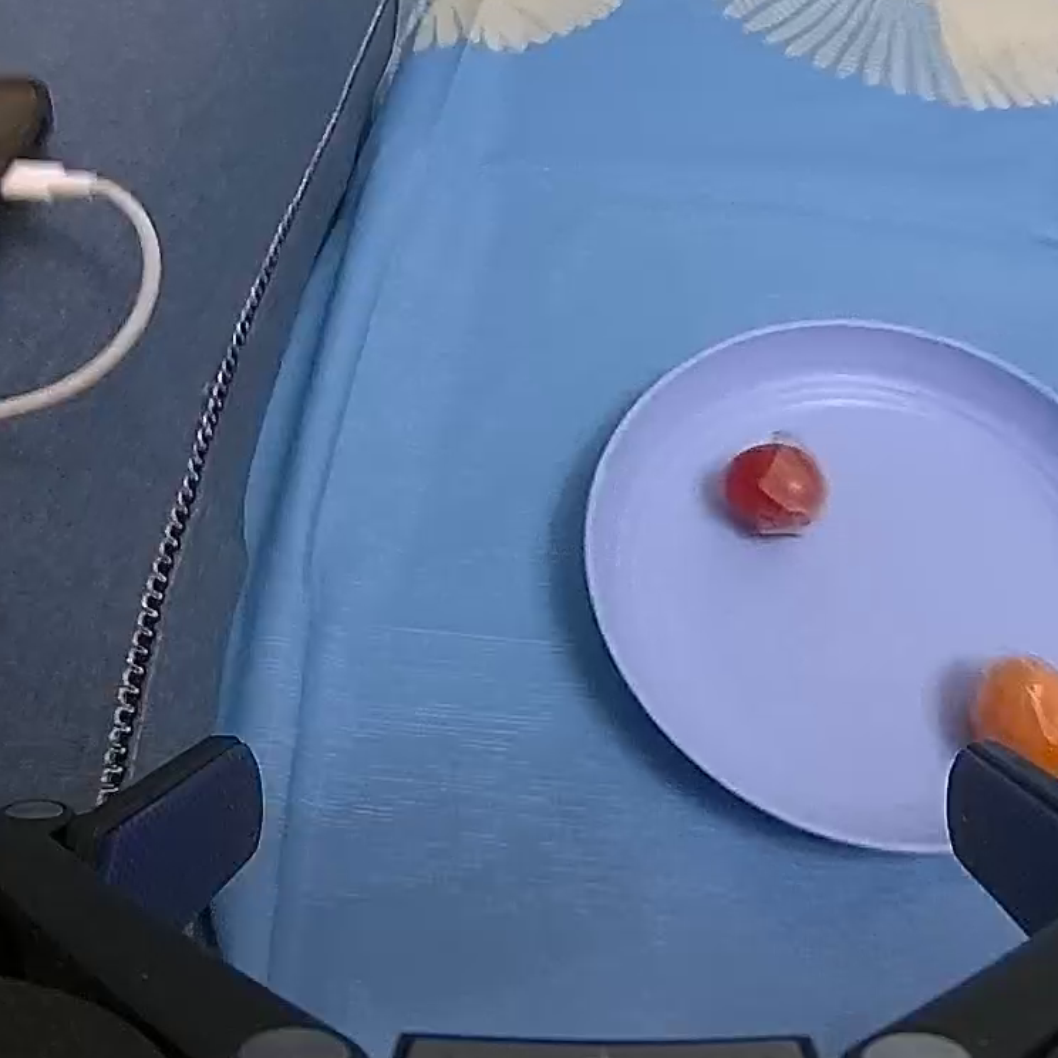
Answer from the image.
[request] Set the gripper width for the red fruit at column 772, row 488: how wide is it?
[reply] 3.3 cm
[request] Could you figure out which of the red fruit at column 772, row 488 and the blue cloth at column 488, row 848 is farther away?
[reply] The red fruit
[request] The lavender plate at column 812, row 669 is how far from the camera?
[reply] 32.4 cm
